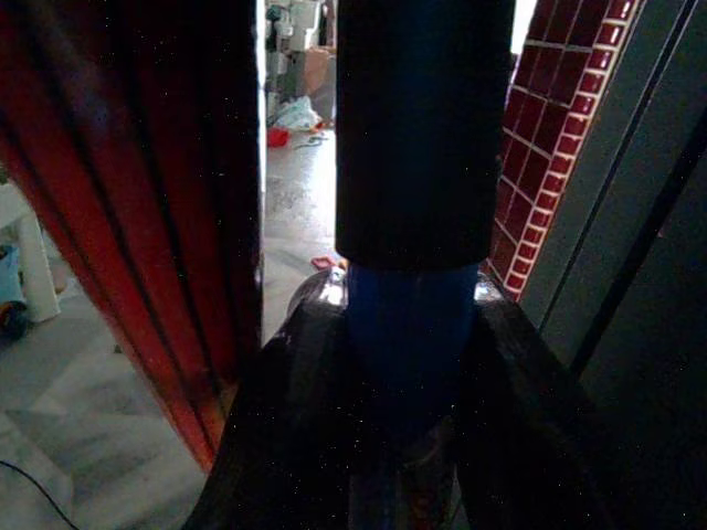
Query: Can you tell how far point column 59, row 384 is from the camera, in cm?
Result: About 100.4 cm from the camera.
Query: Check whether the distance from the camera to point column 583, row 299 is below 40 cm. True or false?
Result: false
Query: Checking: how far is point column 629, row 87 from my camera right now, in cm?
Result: Roughly 38.2 cm from the viewpoint.
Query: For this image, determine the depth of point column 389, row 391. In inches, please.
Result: Depth: 2.8 in.
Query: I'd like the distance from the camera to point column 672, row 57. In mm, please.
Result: Close to 360 mm.
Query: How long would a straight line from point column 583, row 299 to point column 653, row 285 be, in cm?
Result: Close to 6.4 cm.
